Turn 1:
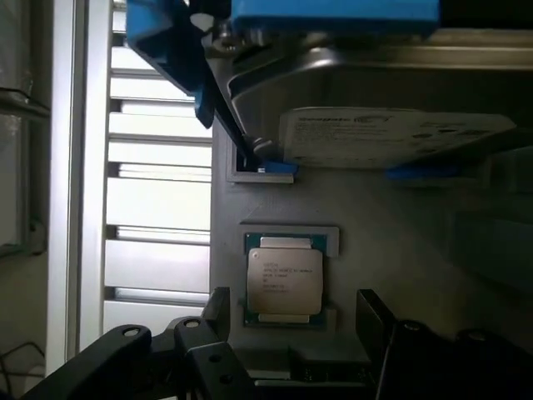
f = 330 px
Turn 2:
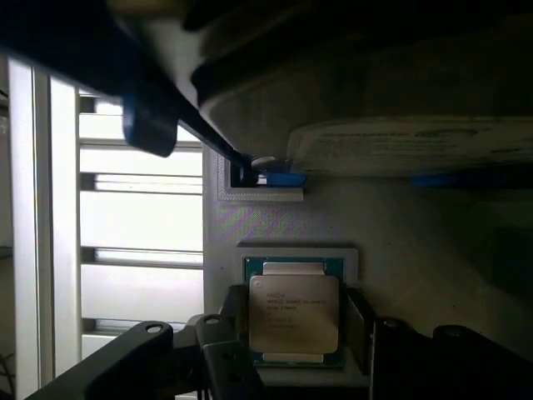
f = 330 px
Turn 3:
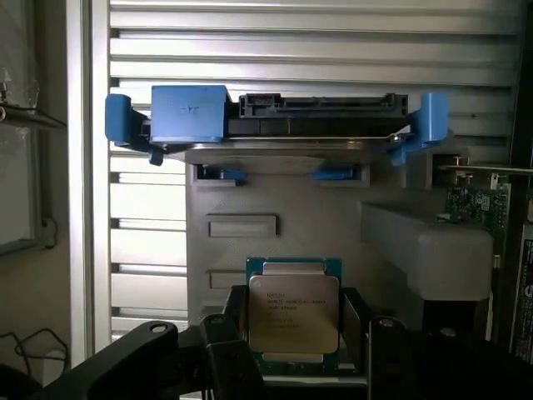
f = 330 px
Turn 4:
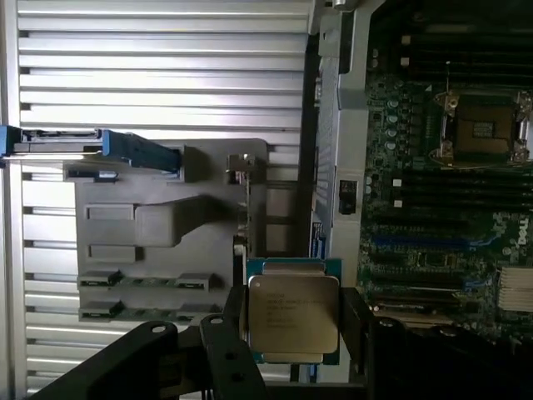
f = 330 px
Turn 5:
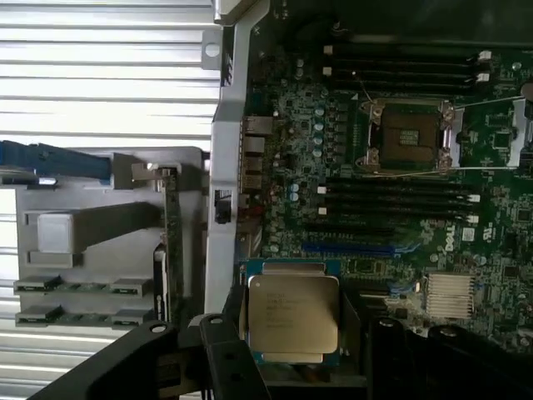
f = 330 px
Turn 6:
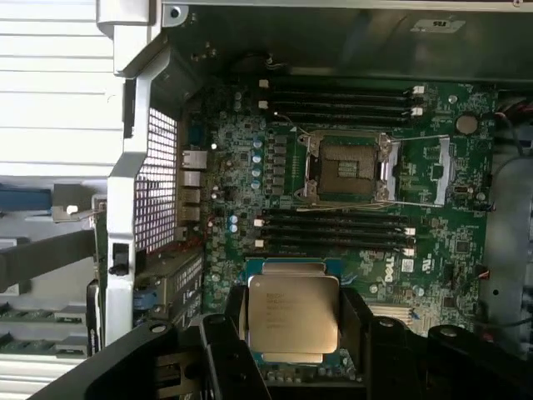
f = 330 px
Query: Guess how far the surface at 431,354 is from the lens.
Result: ~9.4 centimeters
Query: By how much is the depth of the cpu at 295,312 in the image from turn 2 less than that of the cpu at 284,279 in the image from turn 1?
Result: 3.5 centimeters
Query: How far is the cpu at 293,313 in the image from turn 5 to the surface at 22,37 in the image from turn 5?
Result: ~43.9 centimeters
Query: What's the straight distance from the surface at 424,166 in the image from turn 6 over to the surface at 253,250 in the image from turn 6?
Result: ~19.5 centimeters
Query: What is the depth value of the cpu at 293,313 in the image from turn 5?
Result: ~13.4 centimeters
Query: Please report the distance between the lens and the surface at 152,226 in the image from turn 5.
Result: ~36.5 centimeters
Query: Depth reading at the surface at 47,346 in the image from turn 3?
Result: ~118.1 centimeters
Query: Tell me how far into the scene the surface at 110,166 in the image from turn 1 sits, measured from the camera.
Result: ~20.7 centimeters
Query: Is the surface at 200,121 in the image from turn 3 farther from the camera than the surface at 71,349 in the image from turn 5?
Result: no
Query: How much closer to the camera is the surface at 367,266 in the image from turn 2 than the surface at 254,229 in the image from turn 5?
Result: 12.2 centimeters
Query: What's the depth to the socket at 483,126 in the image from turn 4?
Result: ~32.5 centimeters
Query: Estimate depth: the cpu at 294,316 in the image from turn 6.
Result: ~13.4 centimeters
